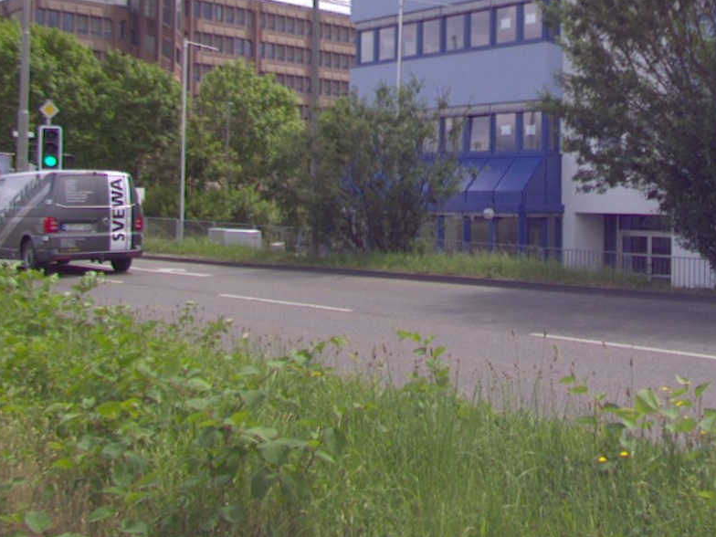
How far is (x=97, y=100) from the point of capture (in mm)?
57736

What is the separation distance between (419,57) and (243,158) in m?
30.9

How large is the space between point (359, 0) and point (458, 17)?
5.49m

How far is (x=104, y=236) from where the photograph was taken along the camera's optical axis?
1662cm

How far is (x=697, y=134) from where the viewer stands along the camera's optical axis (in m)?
11.9

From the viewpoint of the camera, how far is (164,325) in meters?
11.2

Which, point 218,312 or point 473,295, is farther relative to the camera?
point 473,295

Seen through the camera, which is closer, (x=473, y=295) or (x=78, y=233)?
(x=473, y=295)

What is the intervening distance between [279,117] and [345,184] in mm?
45815

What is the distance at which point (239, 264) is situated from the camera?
20195 mm

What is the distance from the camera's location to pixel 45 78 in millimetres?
60675

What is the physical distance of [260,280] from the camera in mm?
17338

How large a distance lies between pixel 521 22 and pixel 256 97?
1509 inches

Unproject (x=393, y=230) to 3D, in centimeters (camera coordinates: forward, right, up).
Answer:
(1894, 76, 77)

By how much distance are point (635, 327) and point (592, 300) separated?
252cm

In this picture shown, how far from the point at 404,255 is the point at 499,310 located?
729 cm

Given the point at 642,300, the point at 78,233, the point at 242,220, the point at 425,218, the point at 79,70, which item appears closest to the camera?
the point at 642,300

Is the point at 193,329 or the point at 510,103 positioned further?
the point at 510,103

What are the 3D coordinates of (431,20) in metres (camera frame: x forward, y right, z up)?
(33.10, 2.70, 8.88)

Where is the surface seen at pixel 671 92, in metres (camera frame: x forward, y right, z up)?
(14.33, 5.18, 2.80)

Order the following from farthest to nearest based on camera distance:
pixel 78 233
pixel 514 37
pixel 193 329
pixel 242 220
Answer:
1. pixel 242 220
2. pixel 514 37
3. pixel 78 233
4. pixel 193 329

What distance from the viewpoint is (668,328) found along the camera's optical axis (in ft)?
32.4

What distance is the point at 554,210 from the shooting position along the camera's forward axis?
1157 inches
